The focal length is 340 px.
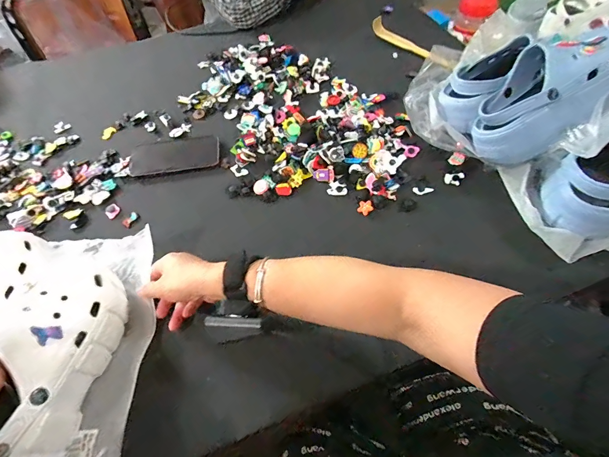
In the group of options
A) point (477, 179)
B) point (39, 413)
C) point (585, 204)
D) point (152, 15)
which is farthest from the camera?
point (152, 15)

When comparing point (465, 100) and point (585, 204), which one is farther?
point (465, 100)

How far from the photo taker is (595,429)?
1.364ft

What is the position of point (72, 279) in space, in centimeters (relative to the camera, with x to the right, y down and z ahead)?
(-28.9, 6.4, 41.9)

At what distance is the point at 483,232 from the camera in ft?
1.676

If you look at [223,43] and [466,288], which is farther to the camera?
[223,43]

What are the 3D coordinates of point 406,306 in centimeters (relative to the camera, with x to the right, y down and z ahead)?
(9.2, 7.0, 30.4)

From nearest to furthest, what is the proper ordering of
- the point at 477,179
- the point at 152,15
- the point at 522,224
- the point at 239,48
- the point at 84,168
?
1. the point at 522,224
2. the point at 477,179
3. the point at 84,168
4. the point at 239,48
5. the point at 152,15

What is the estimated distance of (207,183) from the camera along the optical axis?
588 mm

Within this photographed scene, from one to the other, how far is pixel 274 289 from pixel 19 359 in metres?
0.269

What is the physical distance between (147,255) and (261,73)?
0.483 m

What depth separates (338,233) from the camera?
51.5 centimetres

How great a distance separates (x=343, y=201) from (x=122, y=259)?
0.348 m

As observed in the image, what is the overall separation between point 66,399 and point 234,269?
0.748 ft

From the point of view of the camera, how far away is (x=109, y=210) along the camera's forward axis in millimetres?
565

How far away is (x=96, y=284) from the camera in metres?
0.424

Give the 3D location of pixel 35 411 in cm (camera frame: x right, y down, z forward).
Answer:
(-26.8, 18.2, 33.5)

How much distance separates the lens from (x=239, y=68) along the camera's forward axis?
75.7 centimetres

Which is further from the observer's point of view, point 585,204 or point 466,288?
point 585,204

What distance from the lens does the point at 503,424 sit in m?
0.464

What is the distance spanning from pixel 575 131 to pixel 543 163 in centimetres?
5.3

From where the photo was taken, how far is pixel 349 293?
0.327 metres

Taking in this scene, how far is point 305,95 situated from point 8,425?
0.671 m
